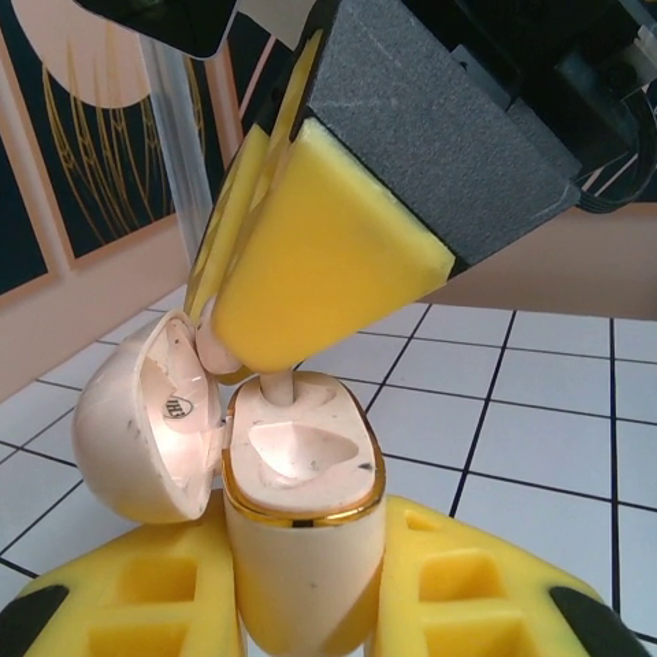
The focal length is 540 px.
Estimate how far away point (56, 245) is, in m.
0.66
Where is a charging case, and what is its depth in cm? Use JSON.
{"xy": [300, 479], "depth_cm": 7.5}
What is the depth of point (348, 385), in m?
0.55
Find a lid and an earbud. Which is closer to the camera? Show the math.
Lid: pixel (149, 426), depth ≈ 7.6 cm
Earbud: pixel (218, 349), depth ≈ 10.2 cm
Compare the depths: 7.6 < 10.2
Answer: lid
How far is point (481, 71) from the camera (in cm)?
10.1
